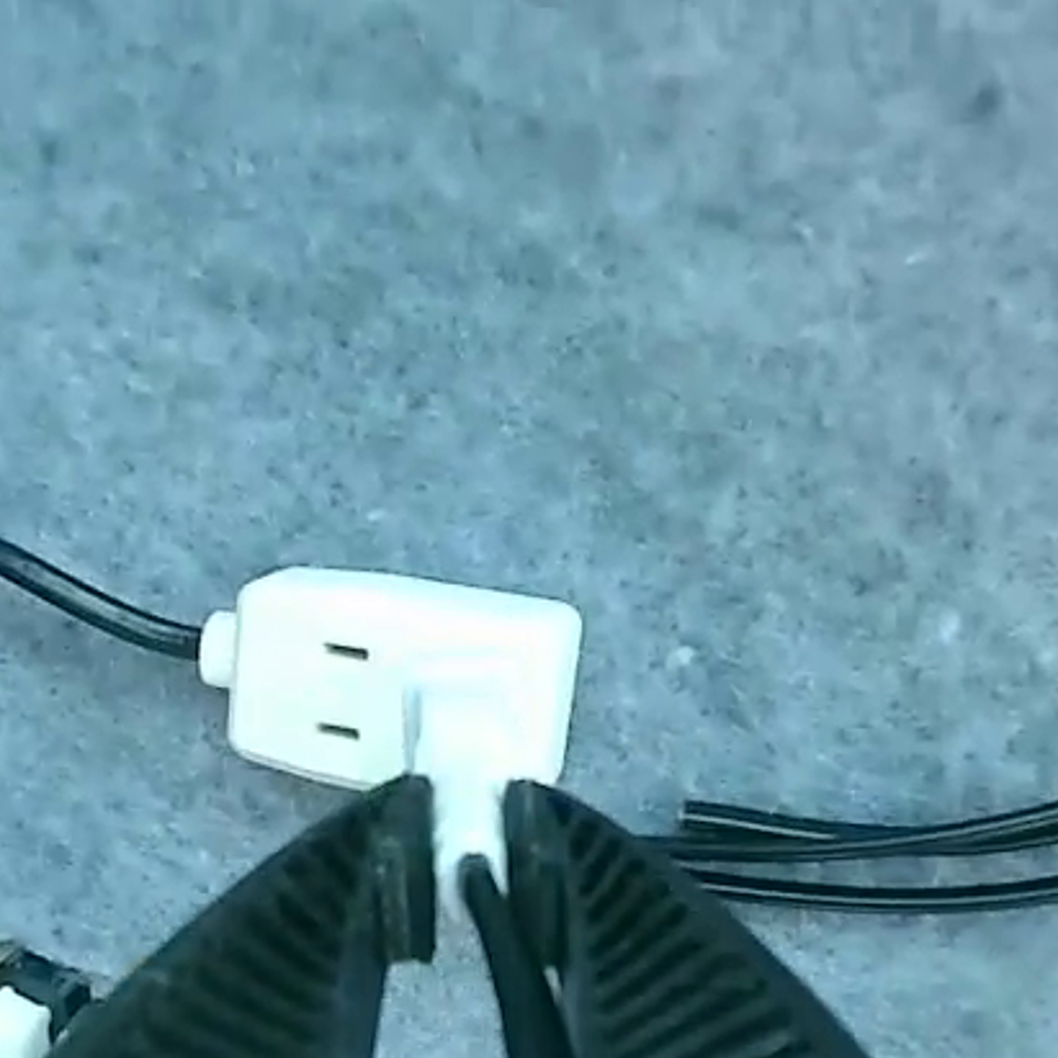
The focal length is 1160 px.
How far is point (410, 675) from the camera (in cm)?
16.3
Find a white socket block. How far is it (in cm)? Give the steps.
Pixel: (377, 662)
Endpoints: (199, 656), (571, 709)
Size in pixels = sqrt((571 - 199)**2 + (709 - 656)**2) = 376 px
True size ~ 5.8 cm
Depth = focal length * true size / size in pixels = 1160 * 5.8 / 376 = 17.9 cm
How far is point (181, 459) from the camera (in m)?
0.185
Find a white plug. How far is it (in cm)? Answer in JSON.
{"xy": [477, 745], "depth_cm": 14.0}
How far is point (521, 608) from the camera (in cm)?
16.6
